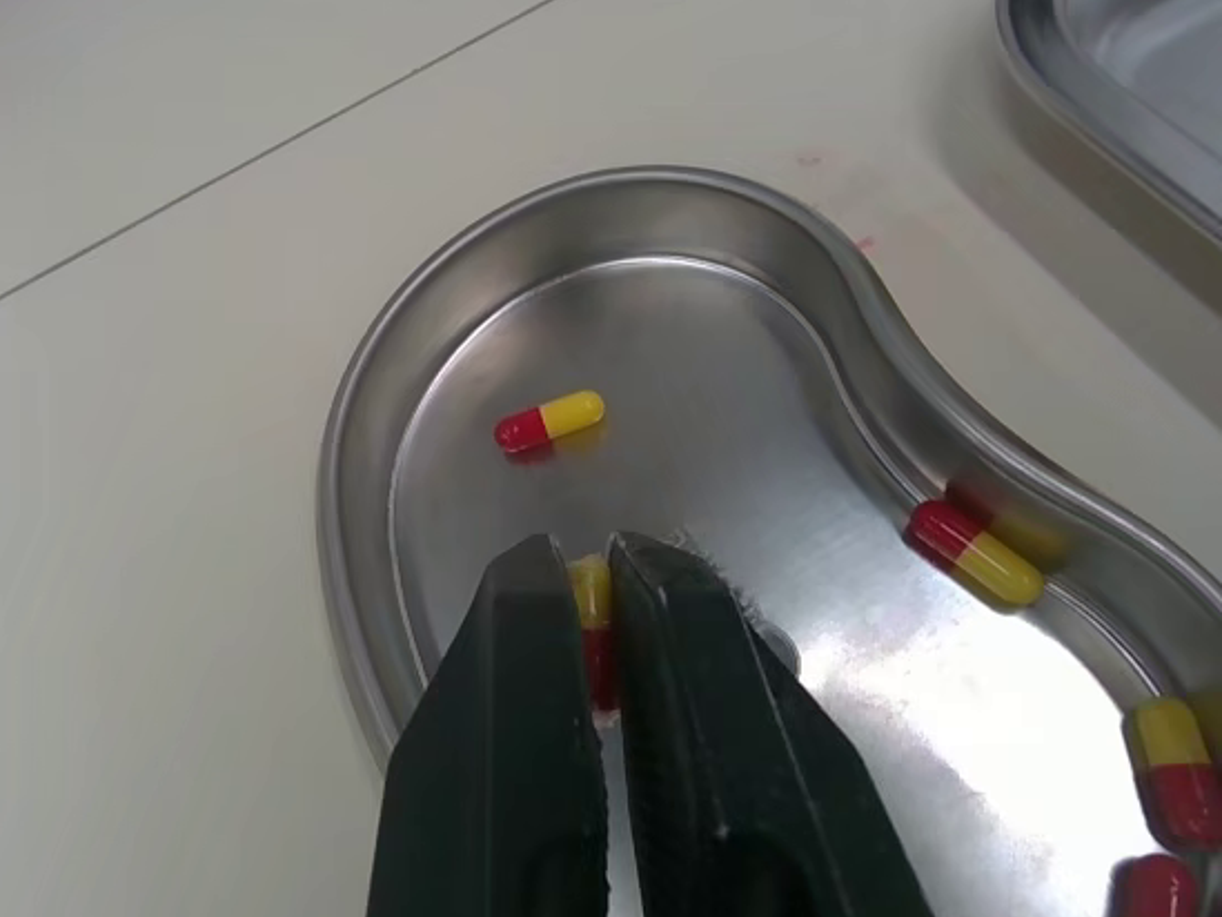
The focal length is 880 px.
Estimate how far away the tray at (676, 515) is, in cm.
15.0
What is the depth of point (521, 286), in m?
0.19
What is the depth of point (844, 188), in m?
0.19
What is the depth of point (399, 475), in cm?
17.9
